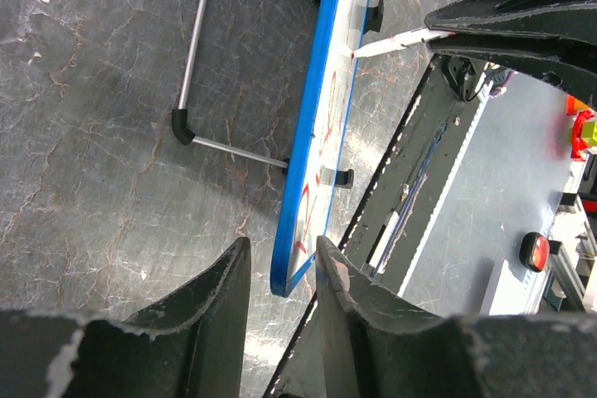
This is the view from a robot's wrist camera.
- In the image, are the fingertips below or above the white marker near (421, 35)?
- The fingertips appear below the white marker near (421, 35) in the image.
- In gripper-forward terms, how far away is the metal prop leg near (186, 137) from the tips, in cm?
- For the fingertips to be even with the metal prop leg near (186, 137), the arm must advance 12.0cm.
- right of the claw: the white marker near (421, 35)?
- yes
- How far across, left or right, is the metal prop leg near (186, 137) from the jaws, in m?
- The left-right offset of the metal prop leg near (186, 137) with respect to the end effector is 0.070m left.
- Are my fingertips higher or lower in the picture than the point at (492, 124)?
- The fingertips are lower in the picture.
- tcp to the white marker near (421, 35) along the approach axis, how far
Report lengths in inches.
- Along the gripper's pointing direction, the white marker near (421, 35) lies ahead of the fingertips by 5.8in.
